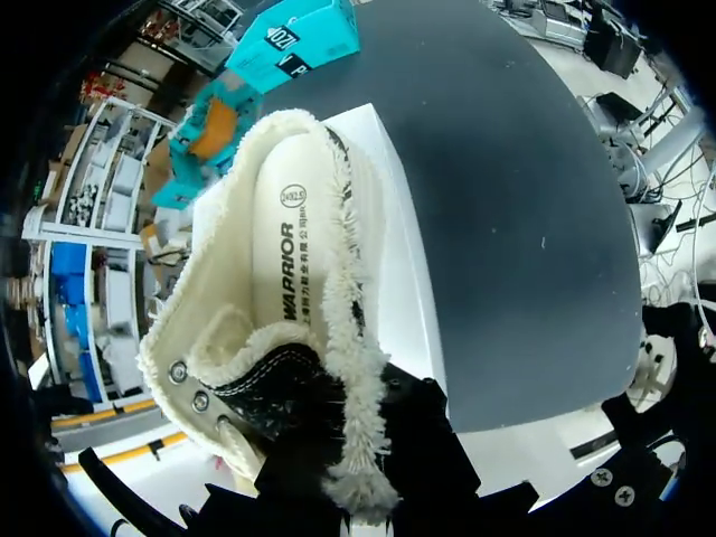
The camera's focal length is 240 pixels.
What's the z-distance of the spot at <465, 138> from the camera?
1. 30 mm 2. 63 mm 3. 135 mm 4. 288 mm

4.

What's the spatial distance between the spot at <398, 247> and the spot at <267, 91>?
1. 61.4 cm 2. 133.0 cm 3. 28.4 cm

1.

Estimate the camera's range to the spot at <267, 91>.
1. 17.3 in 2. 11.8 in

1.

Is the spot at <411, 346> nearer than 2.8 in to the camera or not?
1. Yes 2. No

2.

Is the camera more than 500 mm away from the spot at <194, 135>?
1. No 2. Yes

2.

